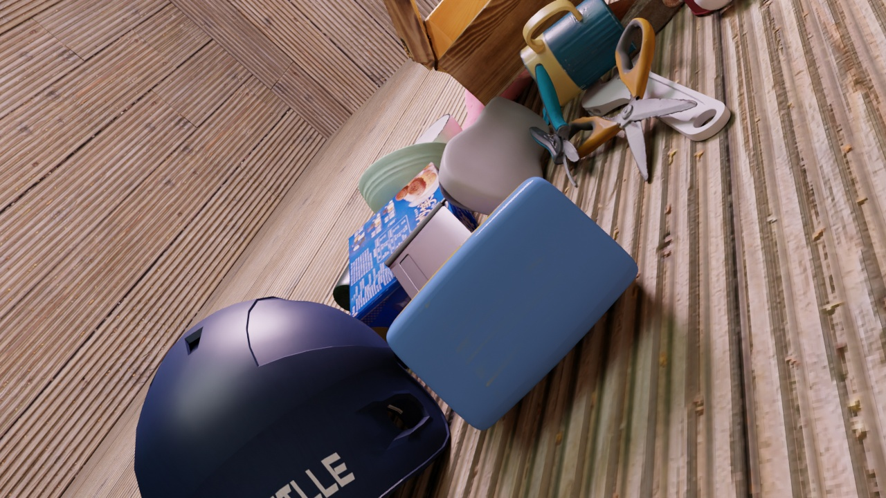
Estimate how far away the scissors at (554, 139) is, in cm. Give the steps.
Edges: (537, 63), (576, 187)
Actual size across the line of sight ≈ 14.0 cm
Size in pixels = √((576 - 537)² + (187 - 63)²) = 130 px
Focal length ≈ 640 px
Distance from the camera = focal length × actual size / size in pixels = 640 × 14.0 / 130 = 68.9 cm
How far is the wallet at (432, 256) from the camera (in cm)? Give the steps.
Edges: (457, 218), (398, 282)
Actual size across the line of sight ≈ 8.3 cm
Size in pixels = √((457 - 398)² + (282 - 218)²) = 87 px
Distance from the camera = focal length × actual size / size in pixels = 640 × 8.3 / 87 = 61.1 cm
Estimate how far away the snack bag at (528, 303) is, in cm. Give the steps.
Edges: (590, 217), (430, 388)
Actual size across the line of sight ≈ 18.5 cm
Size in pixels = √((590 - 430)² + (388 - 217)²) = 234 px
Distance from the camera = focal length × actual size / size in pixels = 640 × 18.5 / 234 = 50.6 cm
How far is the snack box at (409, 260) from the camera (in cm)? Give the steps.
Edges: (444, 201), (350, 314)
Actual size across the line of sight ≈ 17.3 cm
Size in pixels = √((444 - 350)² + (314 - 201)²) = 147 px
Distance from the camera = focal length × actual size / size in pixels = 640 × 17.3 / 147 = 75.3 cm
